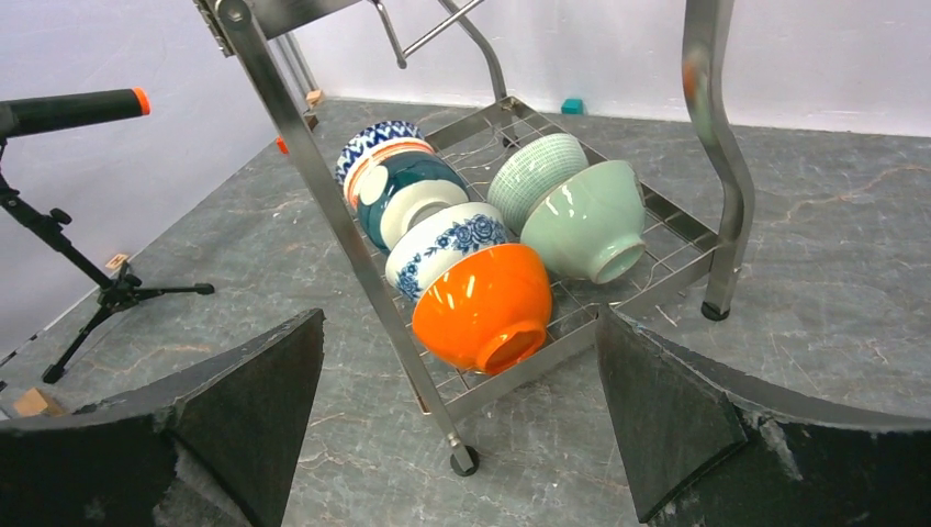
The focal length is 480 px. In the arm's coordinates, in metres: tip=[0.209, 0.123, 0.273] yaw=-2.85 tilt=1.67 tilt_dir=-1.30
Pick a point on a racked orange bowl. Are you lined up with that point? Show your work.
Racked orange bowl: pixel (483, 310)
Spot straight below the gripper: below the image
Offset right in the image ~ -0.017 m
Offset up in the image ~ 0.117 m
Image right, in the arm's axes = (cos(yaw), sin(yaw)) = (cos(-2.85), sin(-2.85)) = (-0.958, -0.287)
Image up, in the arm's axes = (-sin(yaw), cos(yaw)) = (0.287, -0.958)
Move = offset right * image right + offset up * image up = -0.017 * (-0.958, -0.287) + 0.117 * (0.287, -0.958) = (0.050, -0.107) m
Goal = tip + move = (0.209, 0.123) + (0.050, -0.107) = (0.259, 0.016) m
Length of the move = sqrt(0.050**2 + (-0.107)**2) = 0.118 m
Lined up (within 0.02 m)? 0.118 >= 0.02, so no
